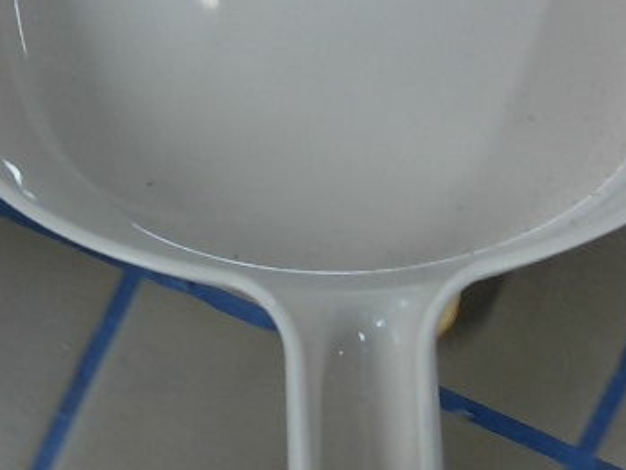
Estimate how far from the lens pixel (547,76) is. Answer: 232 mm
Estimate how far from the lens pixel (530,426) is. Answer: 389 mm
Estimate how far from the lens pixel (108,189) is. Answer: 229 mm
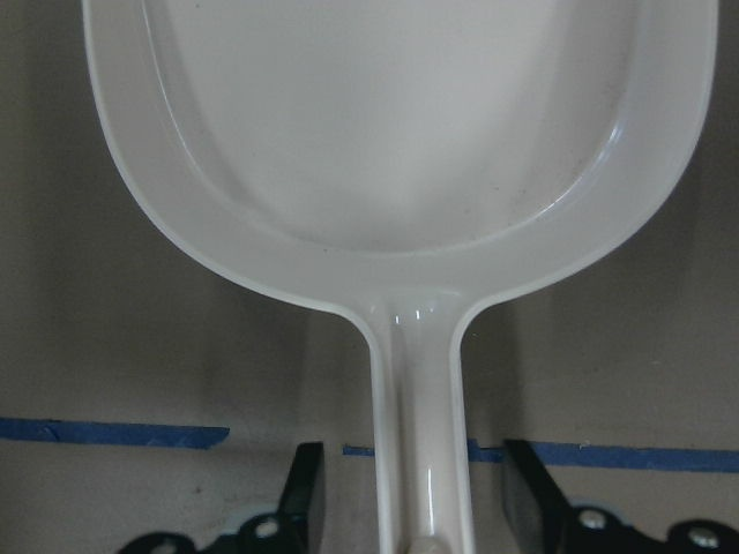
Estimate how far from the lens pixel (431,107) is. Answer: 223 mm
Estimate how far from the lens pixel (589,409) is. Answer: 237 mm
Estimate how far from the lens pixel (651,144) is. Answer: 194 mm
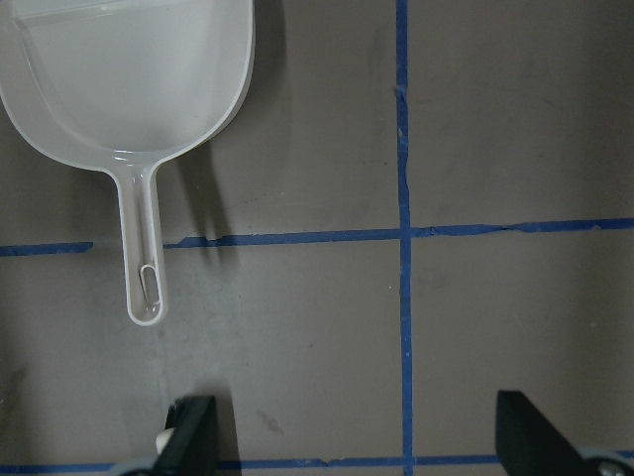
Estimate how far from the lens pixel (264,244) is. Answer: 451 mm
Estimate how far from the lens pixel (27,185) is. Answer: 456 mm
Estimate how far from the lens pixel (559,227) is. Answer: 432 mm
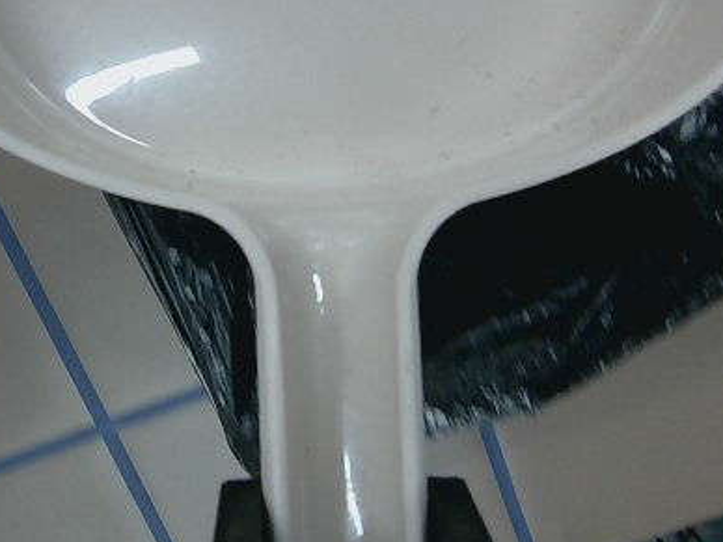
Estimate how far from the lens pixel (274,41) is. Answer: 218 mm
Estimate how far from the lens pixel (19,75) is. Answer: 206 mm
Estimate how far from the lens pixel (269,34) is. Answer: 218 mm
